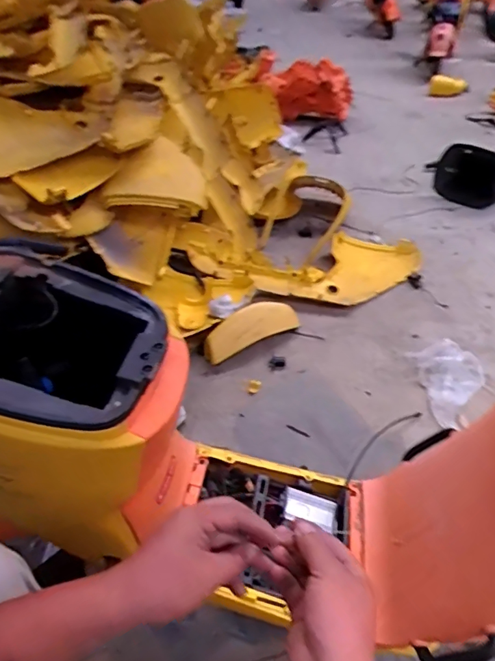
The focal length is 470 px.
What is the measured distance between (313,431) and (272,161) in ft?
5.826

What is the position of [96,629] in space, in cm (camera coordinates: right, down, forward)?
(-11.5, 22.8, 36.0)

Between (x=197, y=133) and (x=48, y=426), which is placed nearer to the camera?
(x=48, y=426)

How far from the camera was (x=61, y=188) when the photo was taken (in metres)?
1.407

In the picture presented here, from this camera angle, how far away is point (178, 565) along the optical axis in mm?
380

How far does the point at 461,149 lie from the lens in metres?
2.168

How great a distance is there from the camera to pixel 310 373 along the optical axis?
1.343 m

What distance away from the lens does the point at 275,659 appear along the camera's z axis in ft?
2.652

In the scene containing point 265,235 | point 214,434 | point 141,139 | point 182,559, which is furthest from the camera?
point 265,235

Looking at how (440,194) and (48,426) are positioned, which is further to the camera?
(440,194)

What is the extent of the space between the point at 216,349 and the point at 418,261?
3.001 ft

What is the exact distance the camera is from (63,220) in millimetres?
1419

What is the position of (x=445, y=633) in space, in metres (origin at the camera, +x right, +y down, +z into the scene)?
(0.268, 0.410, 0.639)

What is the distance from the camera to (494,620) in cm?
58.9

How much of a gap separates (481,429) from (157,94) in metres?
1.940

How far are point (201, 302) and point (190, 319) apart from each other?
0.385ft

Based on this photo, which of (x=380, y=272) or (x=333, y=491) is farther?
(x=380, y=272)

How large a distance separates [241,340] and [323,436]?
36.0cm

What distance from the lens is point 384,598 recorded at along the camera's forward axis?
28.68 inches

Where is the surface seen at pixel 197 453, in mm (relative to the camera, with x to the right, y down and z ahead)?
(-93, 231, 885)

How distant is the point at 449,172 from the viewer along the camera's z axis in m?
2.175

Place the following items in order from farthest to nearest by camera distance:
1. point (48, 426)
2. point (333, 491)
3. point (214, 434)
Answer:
point (214, 434), point (333, 491), point (48, 426)

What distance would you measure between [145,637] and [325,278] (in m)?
1.191
